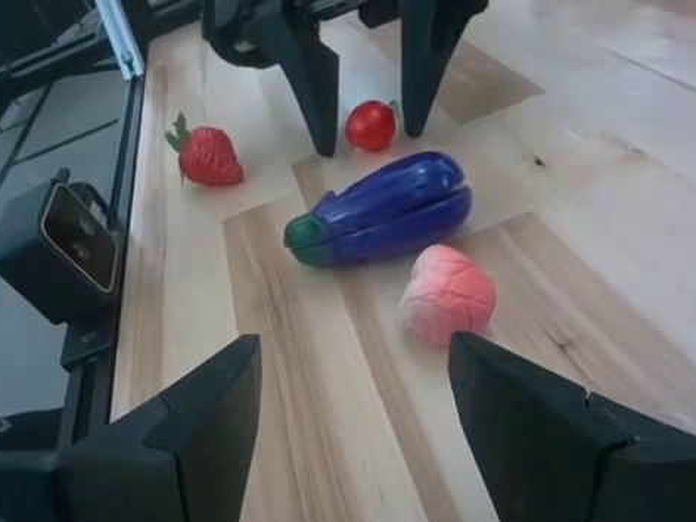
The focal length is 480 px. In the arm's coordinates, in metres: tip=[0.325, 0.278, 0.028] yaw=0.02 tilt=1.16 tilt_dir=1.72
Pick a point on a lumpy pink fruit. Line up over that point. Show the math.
Lumpy pink fruit: pixel (449, 300)
Spot straight below the gripper: (392, 437)
Offset right in the picture ≈ 0.024 m
Offset up in the picture ≈ 0.031 m
Picture right, in the arm's axes = (cos(yaw), sin(yaw)) = (cos(0.02), sin(0.02)) = (1.000, 0.020)
Picture up, in the arm's axes = (-sin(yaw), cos(yaw)) = (-0.020, 1.000)
Move = offset right * picture right + offset up * picture up = 0.024 * (1.000, 0.020) + 0.031 * (-0.020, 1.000) = (0.023, 0.031) m
Goal = tip + move = (0.325, 0.278) + (0.023, 0.031) = (0.348, 0.309) m
Length of the move = sqrt(0.023^2 + 0.031^2) = 0.039 m
Lined up before the move (within 0.02 m)? 0.039 >= 0.02, so no
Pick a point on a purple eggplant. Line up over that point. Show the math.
Purple eggplant: pixel (400, 211)
Spot straight below the gripper: (392, 437)
Offset right in the picture ≈ 0.015 m
Offset up in the picture ≈ 0.076 m
Picture right, in the arm's axes = (cos(yaw), sin(yaw)) = (cos(0.02), sin(0.02)) = (1.000, 0.020)
Picture up, in the arm's axes = (-sin(yaw), cos(yaw)) = (-0.020, 1.000)
Move = offset right * picture right + offset up * picture up = 0.015 * (1.000, 0.020) + 0.076 * (-0.020, 1.000) = (0.013, 0.076) m
Goal = tip + move = (0.325, 0.278) + (0.013, 0.076) = (0.338, 0.354) m
Length of the move = sqrt(0.013^2 + 0.076^2) = 0.077 m
Lined up before the move (within 0.02 m)? 0.077 >= 0.02, so no
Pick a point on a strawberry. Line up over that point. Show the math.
Strawberry: pixel (210, 167)
Spot straight below the gripper: (392, 437)
Offset right in the picture ≈ -0.080 m
Offset up in the picture ≈ 0.158 m
Picture right, in the arm's axes = (cos(yaw), sin(yaw)) = (cos(0.02), sin(0.02)) = (1.000, 0.020)
Picture up, in the arm's axes = (-sin(yaw), cos(yaw)) = (-0.020, 1.000)
Move = offset right * picture right + offset up * picture up = -0.080 * (1.000, 0.020) + 0.158 * (-0.020, 1.000) = (-0.083, 0.156) m
Goal = tip + move = (0.325, 0.278) + (-0.083, 0.156) = (0.242, 0.434) m
Length of the move = sqrt((-0.083)^2 + 0.156^2) = 0.177 m
Lined up before the move (within 0.02 m)? 0.177 >= 0.02, so no
